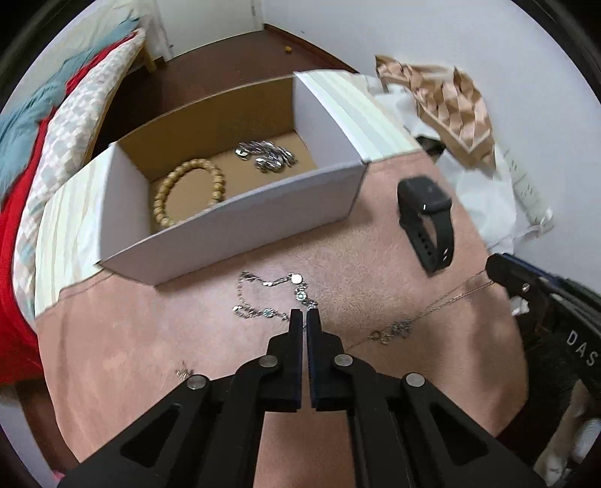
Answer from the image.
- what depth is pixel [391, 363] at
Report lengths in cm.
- 15 centimeters
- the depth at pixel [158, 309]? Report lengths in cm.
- 16 centimeters
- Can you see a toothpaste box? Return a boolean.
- false
